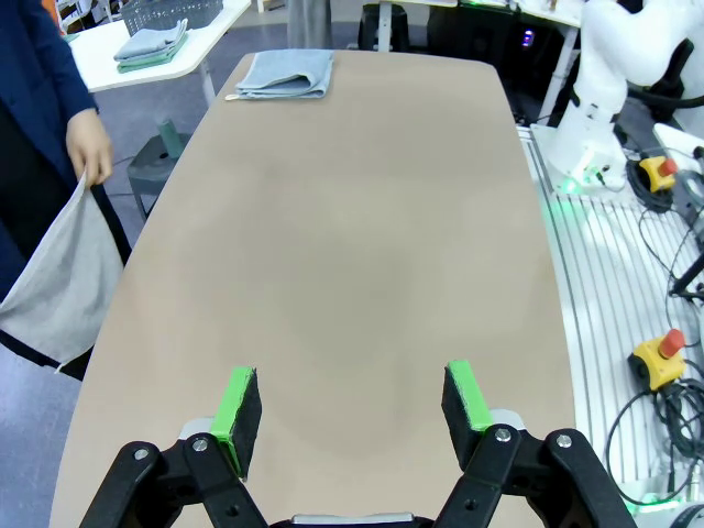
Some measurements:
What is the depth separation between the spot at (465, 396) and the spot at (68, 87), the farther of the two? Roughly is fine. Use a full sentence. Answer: Subtracting the depth of the spot at (465, 396) from that of the spot at (68, 87) gives 40 centimeters.
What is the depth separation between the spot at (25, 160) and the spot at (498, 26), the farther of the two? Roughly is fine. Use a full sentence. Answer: Subtracting the depth of the spot at (25, 160) from that of the spot at (498, 26) gives 106 centimeters.
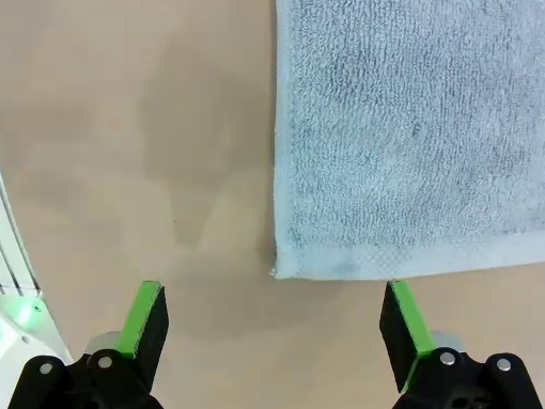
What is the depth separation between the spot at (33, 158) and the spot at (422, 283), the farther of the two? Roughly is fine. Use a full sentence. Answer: Subtracting the depth of the spot at (33, 158) from that of the spot at (422, 283) gives 3 centimeters.
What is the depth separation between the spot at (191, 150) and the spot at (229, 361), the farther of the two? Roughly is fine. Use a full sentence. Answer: Subtracting the depth of the spot at (191, 150) from that of the spot at (229, 361) gives 5 centimeters.
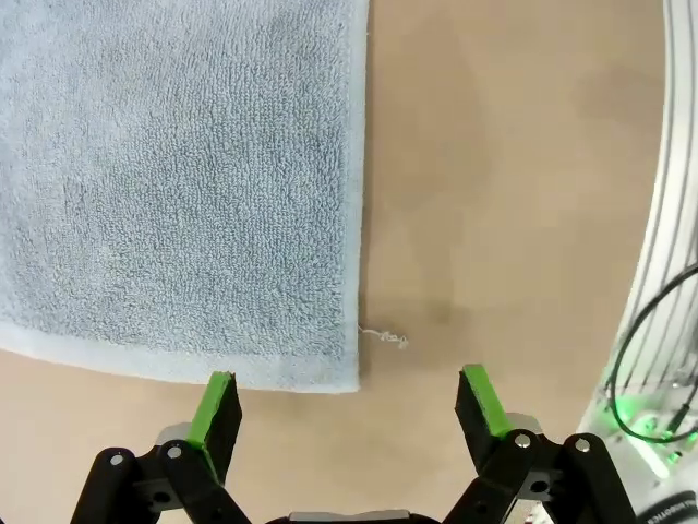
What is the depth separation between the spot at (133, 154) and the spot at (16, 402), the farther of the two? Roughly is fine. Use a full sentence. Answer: Subtracting the depth of the spot at (133, 154) from that of the spot at (16, 402) gives 6 centimeters.
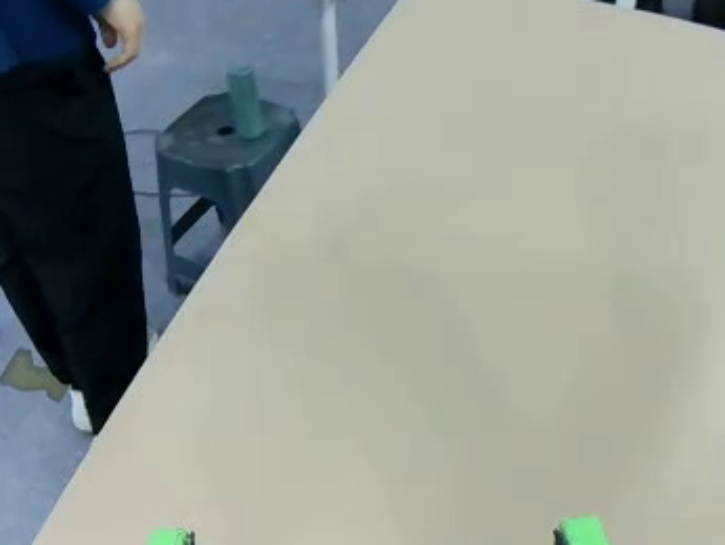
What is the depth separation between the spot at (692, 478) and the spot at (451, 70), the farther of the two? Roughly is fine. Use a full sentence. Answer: Subtracting the depth of the spot at (692, 478) from that of the spot at (451, 70) gives 40 centimeters.
